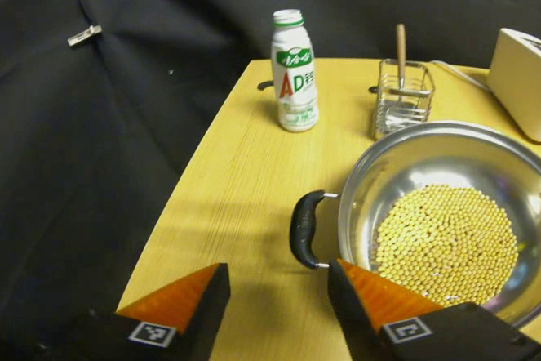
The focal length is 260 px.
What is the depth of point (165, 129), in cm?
72.7
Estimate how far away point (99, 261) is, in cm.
50.3
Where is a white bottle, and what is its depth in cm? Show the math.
Pixel: (294, 70)
Endpoints: (272, 72), (314, 68)
Apparent span = sqrt((314 - 272)^2 + (72 - 68)^2) = 42 px
Actual span: about 5.6 cm
Depth = focal length * actual span / apparent span = 260 * 5.6 / 42 = 34.7 cm
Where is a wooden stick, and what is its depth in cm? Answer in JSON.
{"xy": [401, 53], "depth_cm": 34.2}
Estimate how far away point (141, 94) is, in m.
0.647
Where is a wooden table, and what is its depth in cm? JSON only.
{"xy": [250, 175], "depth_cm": 33.6}
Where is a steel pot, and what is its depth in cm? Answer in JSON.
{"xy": [458, 167], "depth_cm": 28.3}
